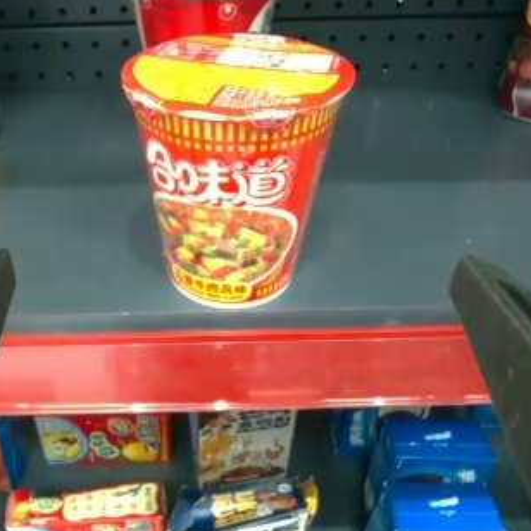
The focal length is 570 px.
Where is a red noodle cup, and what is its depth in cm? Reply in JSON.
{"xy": [235, 95], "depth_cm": 20.0}
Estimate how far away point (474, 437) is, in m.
0.510
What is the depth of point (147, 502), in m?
0.498
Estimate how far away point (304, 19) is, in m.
0.443
